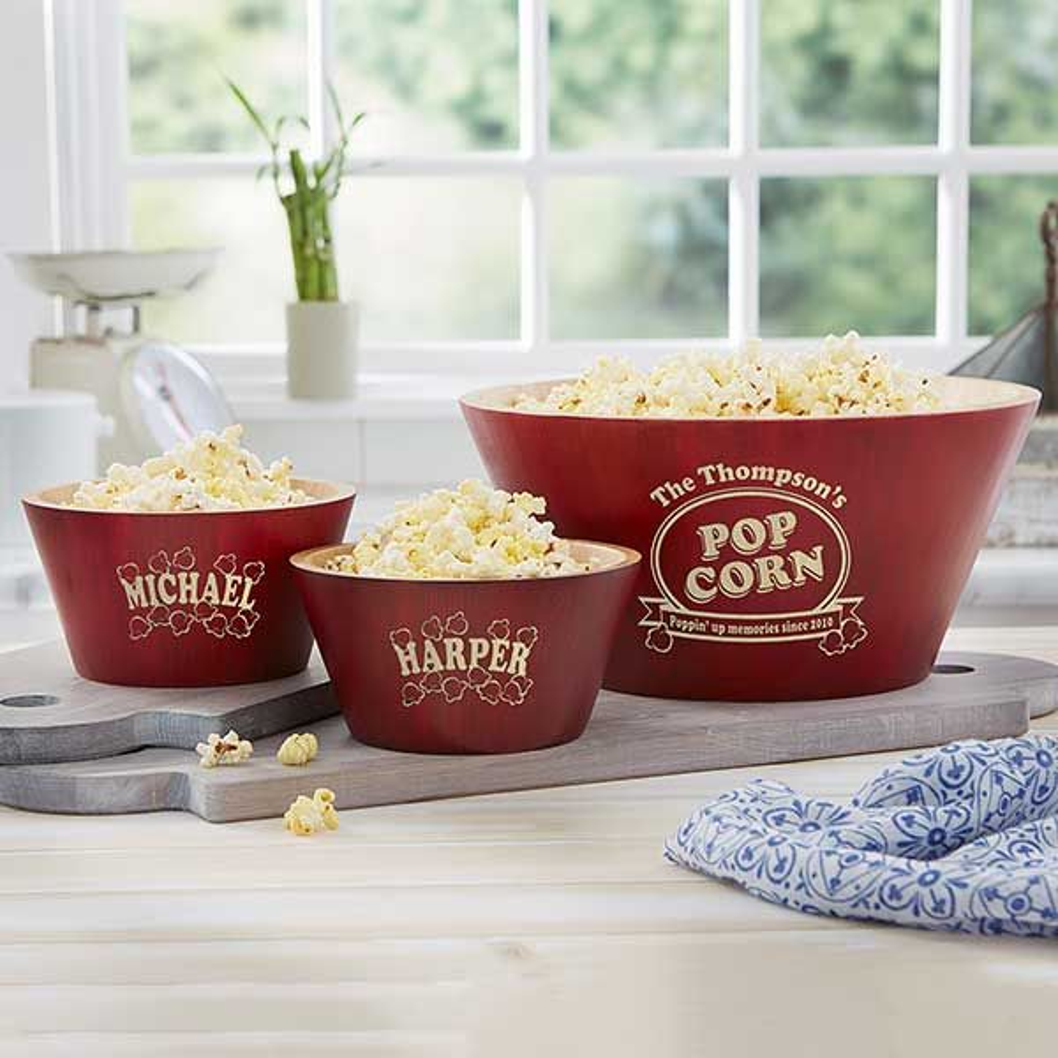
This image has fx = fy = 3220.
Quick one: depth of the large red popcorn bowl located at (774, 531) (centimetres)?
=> 172
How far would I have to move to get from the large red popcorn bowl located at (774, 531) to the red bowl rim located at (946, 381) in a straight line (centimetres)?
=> 17
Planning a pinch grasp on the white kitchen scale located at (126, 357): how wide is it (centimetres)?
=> 20
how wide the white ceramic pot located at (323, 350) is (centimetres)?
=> 7
